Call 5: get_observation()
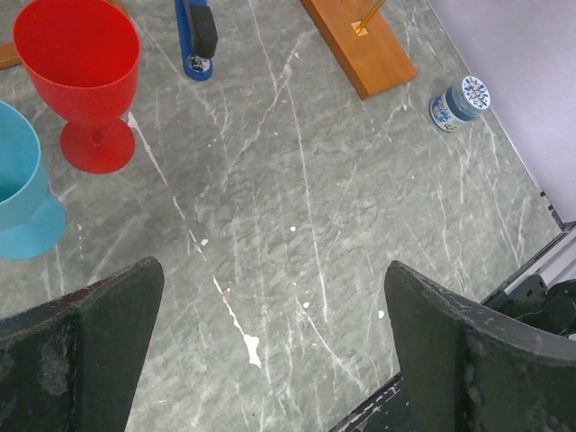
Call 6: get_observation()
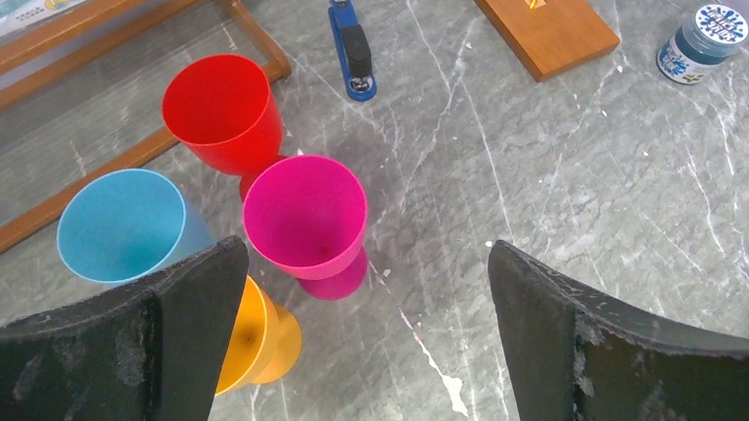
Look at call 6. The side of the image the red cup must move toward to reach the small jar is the right.
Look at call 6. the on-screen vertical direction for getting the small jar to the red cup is down
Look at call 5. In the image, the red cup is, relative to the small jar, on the left.
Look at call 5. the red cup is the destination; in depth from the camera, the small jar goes closer
